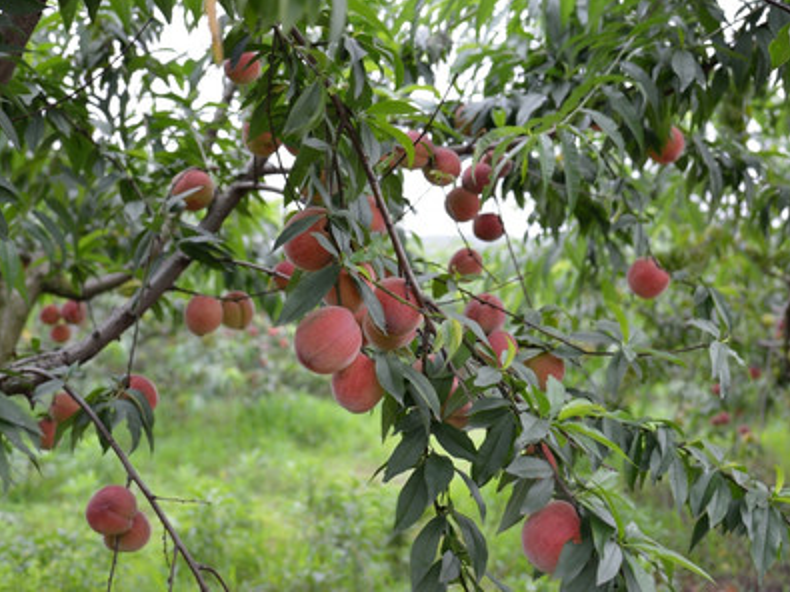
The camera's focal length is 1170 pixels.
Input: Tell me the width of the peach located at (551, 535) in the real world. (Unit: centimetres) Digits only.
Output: 5.8
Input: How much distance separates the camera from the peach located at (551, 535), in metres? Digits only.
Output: 1.227
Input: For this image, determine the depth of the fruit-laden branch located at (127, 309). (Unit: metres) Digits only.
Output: 1.792
